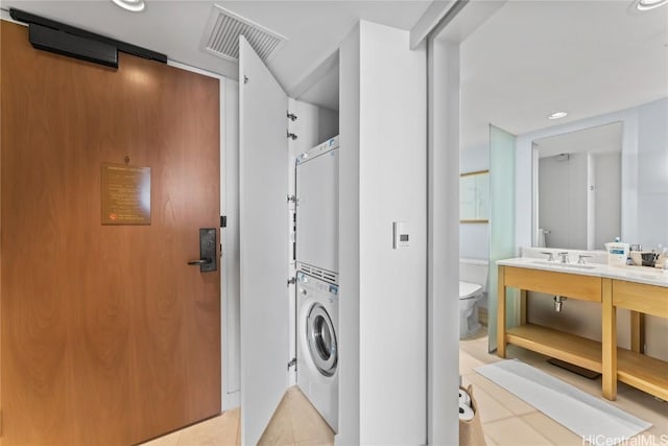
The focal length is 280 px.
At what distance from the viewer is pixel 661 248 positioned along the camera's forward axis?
6.50 feet

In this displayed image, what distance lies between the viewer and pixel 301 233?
1925 mm

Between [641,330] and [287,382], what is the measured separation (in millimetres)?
2679

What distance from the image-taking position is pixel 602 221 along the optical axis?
7.63 ft

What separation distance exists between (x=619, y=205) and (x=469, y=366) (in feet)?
5.83

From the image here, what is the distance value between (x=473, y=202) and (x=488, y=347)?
5.70ft

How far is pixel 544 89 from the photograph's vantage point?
190cm

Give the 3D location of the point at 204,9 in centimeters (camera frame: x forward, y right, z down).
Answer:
(122, -57, -93)

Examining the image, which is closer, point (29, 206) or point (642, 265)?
point (29, 206)

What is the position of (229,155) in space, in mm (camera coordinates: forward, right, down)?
(1793, -675, -437)

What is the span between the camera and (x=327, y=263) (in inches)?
64.3

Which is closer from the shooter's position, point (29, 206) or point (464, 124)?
point (29, 206)

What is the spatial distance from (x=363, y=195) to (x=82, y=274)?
1.44m

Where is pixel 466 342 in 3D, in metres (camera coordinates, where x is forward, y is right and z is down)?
(2.85, 1.35, 1.22)

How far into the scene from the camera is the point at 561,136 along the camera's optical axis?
102 inches

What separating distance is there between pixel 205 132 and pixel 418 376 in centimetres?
180

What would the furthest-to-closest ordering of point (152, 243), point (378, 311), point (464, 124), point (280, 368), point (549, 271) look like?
point (464, 124) > point (549, 271) > point (280, 368) > point (152, 243) > point (378, 311)

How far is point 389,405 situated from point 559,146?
2.75 meters

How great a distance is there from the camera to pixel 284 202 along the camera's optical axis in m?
1.93

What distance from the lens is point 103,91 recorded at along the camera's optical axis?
1.43 meters

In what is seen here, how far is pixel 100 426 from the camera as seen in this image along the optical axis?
1.42 m

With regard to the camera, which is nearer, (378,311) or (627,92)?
(378,311)

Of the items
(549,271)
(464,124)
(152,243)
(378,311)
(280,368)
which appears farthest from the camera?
(464,124)
